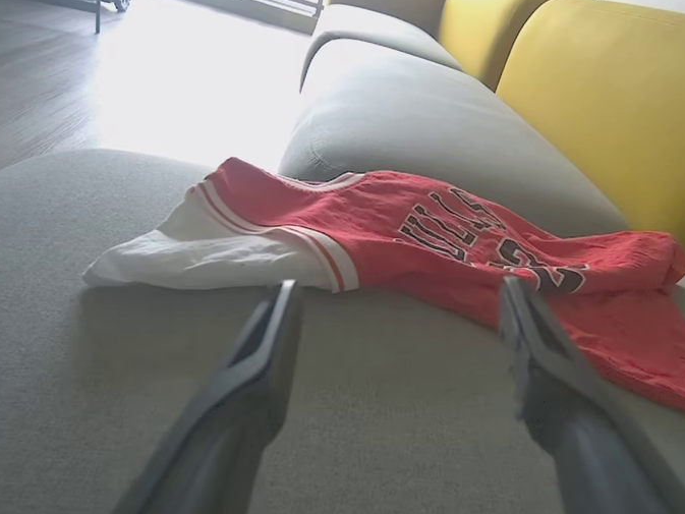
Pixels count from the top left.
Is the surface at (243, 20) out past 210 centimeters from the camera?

Yes.

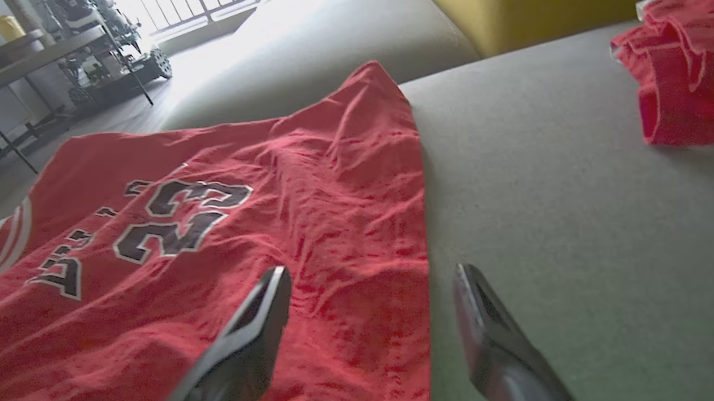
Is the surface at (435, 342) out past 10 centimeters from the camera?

Yes.

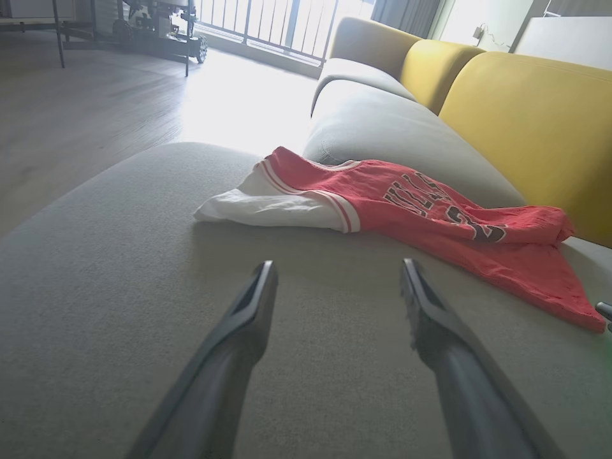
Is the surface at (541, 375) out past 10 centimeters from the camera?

Yes.

